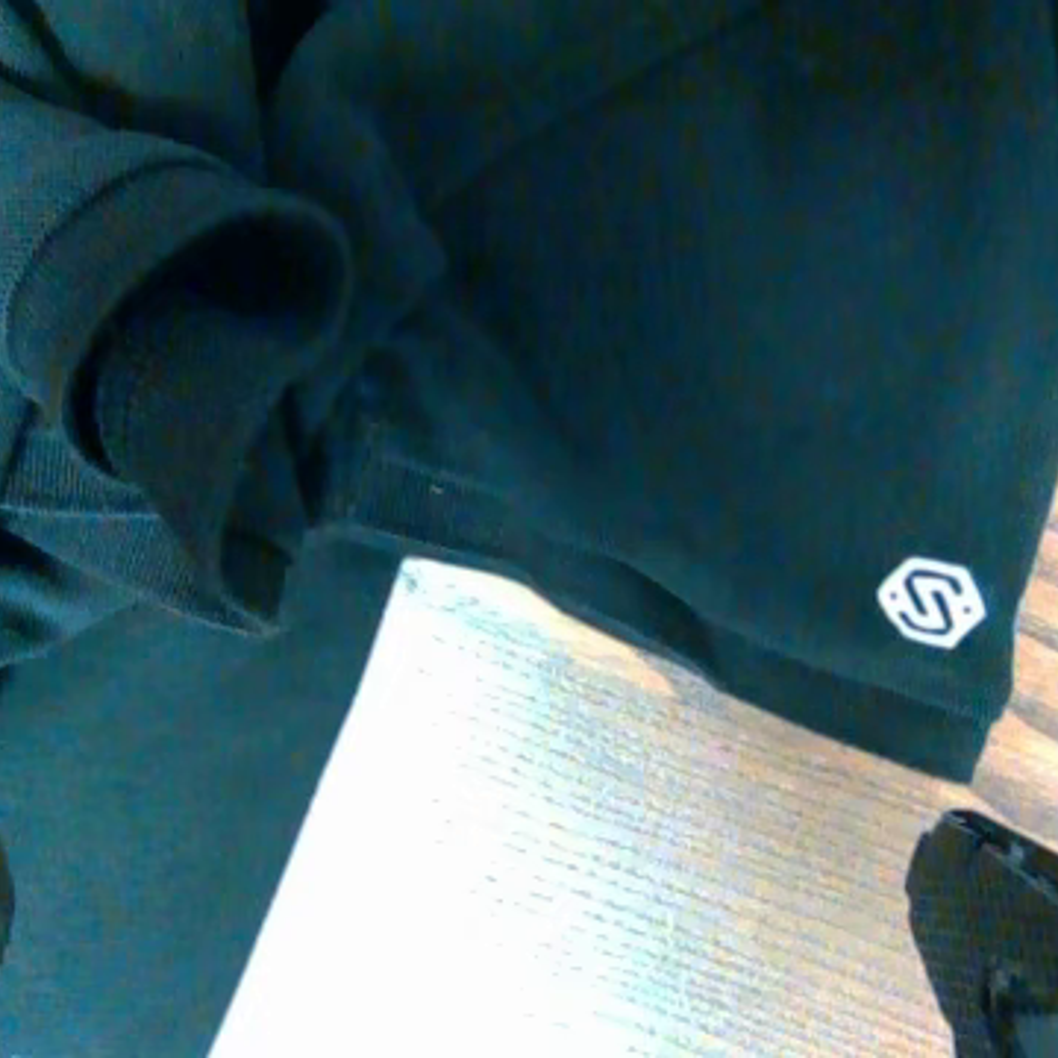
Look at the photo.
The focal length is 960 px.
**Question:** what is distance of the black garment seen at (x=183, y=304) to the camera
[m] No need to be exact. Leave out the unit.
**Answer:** 0.12

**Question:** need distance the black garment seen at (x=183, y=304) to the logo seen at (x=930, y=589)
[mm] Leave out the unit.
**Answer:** 148

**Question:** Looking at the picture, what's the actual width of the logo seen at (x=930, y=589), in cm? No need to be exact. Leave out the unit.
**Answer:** 2

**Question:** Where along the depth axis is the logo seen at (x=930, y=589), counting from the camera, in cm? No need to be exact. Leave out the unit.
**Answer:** 19

